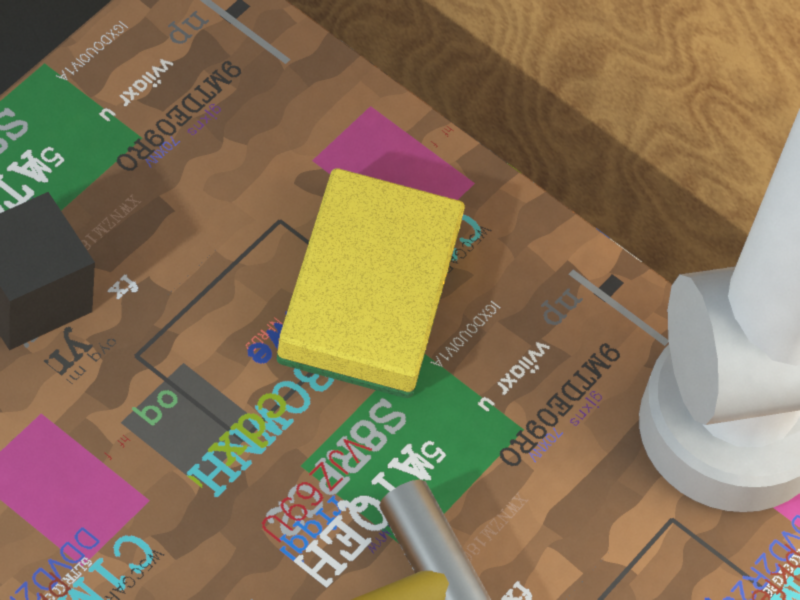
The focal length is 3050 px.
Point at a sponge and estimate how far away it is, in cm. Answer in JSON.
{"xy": [370, 283], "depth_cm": 158.5}
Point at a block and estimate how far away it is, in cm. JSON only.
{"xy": [41, 272], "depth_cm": 153.9}
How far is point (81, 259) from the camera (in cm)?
154.6
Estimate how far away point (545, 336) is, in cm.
161.1
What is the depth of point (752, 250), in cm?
143.4
